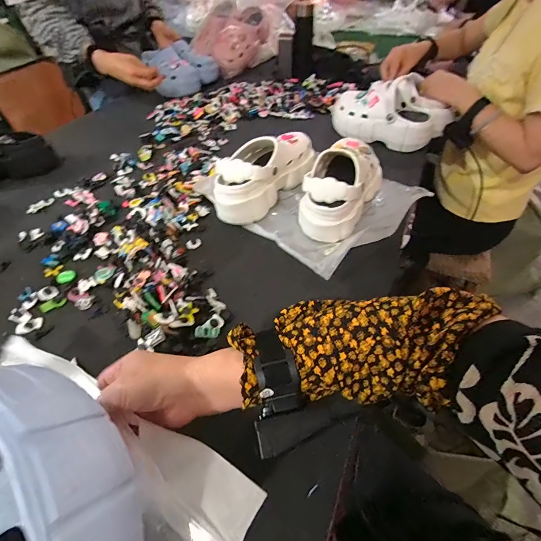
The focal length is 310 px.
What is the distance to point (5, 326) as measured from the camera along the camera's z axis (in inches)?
17.82

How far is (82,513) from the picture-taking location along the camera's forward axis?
0.14 m

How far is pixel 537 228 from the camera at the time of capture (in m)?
1.19

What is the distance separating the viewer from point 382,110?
0.73 meters

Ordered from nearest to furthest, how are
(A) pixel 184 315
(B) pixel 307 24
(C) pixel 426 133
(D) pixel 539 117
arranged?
1. (A) pixel 184 315
2. (D) pixel 539 117
3. (C) pixel 426 133
4. (B) pixel 307 24

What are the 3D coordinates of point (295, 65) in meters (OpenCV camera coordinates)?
(0.091, -0.734, 1.125)

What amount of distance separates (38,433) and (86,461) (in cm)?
2.7

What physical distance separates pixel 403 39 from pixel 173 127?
5.320ft

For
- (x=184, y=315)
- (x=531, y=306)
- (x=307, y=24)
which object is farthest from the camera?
(x=531, y=306)

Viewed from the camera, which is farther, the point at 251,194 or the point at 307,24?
the point at 307,24

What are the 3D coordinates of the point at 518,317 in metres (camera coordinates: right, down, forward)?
(1.165, 0.219, 1.475)

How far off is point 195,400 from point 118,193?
0.53 meters

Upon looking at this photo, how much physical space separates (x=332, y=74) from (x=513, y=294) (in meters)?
1.25

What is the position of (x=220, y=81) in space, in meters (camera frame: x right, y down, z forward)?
(-0.187, -0.712, 1.185)

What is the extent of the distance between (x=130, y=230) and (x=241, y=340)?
0.38 metres

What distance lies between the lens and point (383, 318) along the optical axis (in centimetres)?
27.3

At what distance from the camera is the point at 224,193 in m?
0.54

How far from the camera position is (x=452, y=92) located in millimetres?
731

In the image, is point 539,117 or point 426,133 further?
point 426,133

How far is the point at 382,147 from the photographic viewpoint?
2.591ft

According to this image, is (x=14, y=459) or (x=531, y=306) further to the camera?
(x=531, y=306)

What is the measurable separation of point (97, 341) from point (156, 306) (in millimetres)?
95

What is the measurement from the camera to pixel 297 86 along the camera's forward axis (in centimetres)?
108.6
